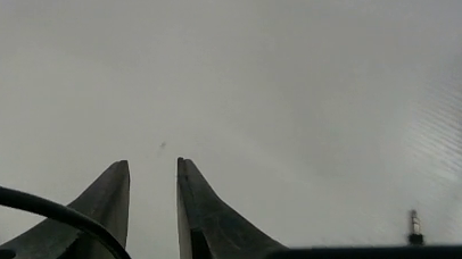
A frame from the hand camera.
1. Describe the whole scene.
Two dark, tapered gripper fingers point up from the bottom of the view against a plain, pale grey surface, with nothing held between them. A dark cable curves across the lower left corner. At the lower right, a small object with a metal tip and a dark base stands upright by a black edge.
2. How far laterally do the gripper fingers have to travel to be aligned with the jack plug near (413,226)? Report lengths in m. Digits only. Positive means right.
+0.157
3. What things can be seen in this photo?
Two dark gripper fingers, a black cable, a small metal-tipped plug-like object, a dark edge along the bottom and a plain grey surface.
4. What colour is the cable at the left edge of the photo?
Black.
